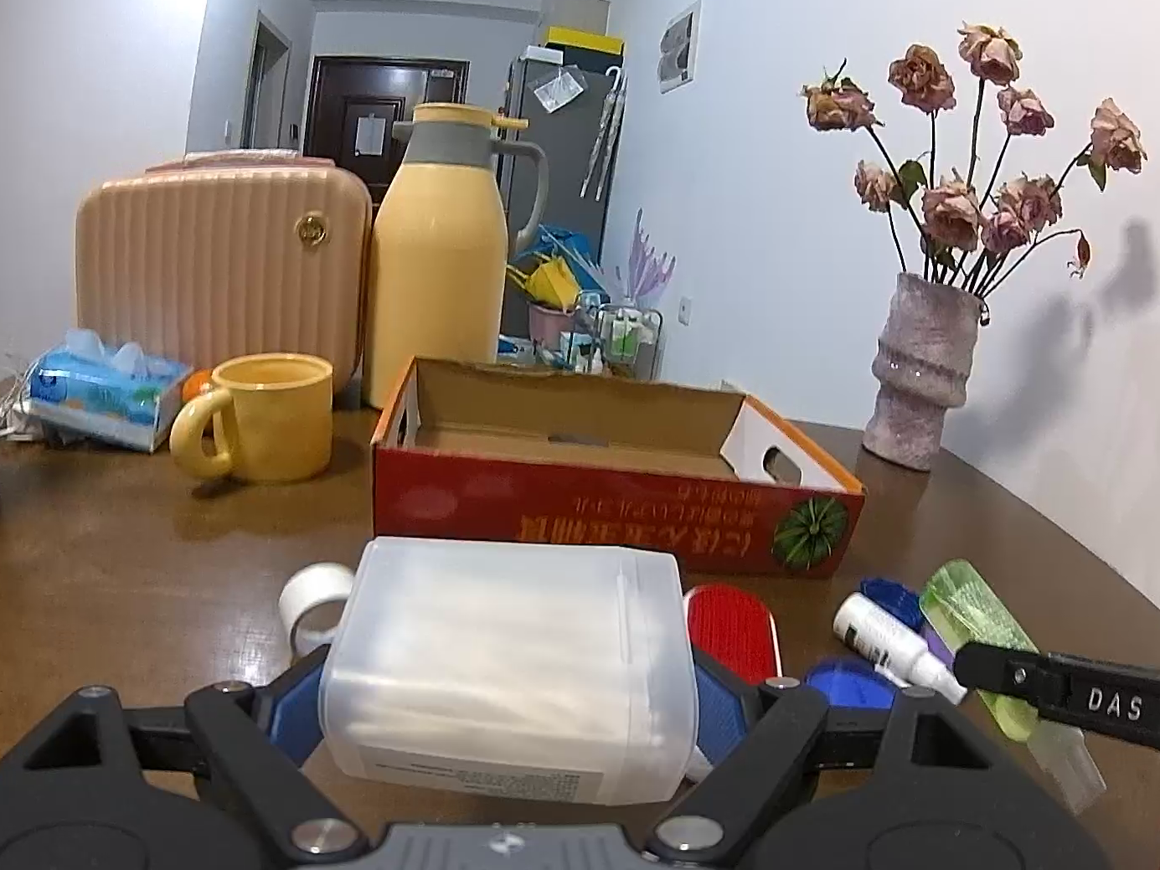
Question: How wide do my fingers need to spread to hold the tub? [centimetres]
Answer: approx. 7.5 centimetres

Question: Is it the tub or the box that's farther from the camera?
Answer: the box

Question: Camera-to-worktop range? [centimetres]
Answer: approx. 30.8 centimetres

